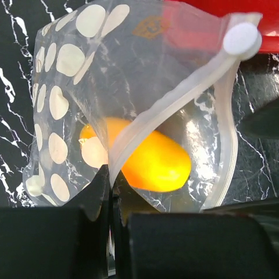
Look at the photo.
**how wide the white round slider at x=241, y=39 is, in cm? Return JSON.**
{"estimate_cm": 1.7}

